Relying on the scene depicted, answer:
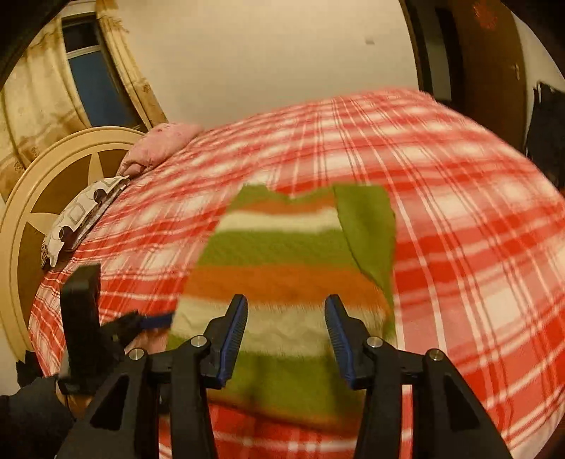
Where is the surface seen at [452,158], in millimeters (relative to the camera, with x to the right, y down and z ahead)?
(327, -164, 304)

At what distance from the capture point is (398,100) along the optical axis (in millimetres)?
665

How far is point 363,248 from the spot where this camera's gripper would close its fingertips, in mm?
96

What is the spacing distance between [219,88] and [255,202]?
190.6 centimetres

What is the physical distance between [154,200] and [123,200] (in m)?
0.358

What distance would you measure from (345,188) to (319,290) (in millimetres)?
139

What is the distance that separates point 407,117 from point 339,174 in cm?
42.1

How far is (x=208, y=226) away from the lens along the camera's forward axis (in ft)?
1.211

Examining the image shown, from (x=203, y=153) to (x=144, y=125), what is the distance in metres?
1.111

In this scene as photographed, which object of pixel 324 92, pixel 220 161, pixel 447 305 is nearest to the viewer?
pixel 447 305

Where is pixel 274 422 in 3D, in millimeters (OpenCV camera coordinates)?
(-8, 139, 125)

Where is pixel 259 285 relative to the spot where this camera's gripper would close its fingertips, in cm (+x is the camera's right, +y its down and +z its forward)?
(-2.3, 0.1, 5.7)

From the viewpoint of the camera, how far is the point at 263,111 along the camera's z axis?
172.0cm

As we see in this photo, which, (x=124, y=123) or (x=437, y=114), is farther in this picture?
(x=124, y=123)

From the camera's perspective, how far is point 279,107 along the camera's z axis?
1.689 metres

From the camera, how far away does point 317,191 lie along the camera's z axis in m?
0.270

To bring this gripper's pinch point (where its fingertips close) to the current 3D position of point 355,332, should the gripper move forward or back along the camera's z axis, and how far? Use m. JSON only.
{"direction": "back", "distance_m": 0.045}

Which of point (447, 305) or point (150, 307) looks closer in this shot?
point (447, 305)

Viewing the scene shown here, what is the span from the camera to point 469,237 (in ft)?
0.624

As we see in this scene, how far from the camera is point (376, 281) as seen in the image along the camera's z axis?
0.165 m

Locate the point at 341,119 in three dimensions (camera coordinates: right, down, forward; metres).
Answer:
(0.181, -0.397, 0.601)

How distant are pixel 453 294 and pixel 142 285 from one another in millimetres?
432

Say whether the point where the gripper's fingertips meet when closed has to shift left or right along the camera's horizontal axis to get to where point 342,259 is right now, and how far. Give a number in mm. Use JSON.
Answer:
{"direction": "right", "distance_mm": 49}

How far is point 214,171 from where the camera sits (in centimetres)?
56.5

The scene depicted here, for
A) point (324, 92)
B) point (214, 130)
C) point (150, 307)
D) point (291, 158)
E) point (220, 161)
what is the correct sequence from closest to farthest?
point (150, 307) → point (291, 158) → point (220, 161) → point (214, 130) → point (324, 92)

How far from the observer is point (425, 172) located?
297 millimetres

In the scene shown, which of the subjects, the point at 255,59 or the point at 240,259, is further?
the point at 255,59
